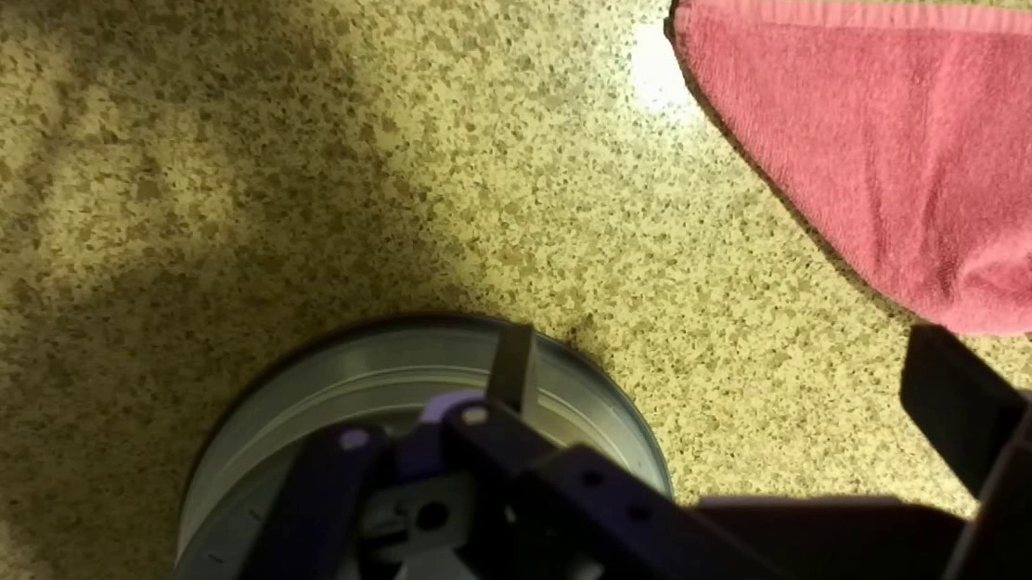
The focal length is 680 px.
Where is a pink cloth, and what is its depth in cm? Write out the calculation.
Location: (930, 119)
Endpoints: (909, 308), (932, 6)
Apparent size = √((932 - 909)² + (308 - 6)²) = 303 px
Physical size ≈ 15.6 cm
Distance = focal length · physical size / apparent size = 680 · 15.6 / 303 = 35.0 cm
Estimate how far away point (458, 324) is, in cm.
34.3
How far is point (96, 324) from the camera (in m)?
0.33
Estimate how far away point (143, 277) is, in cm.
32.7
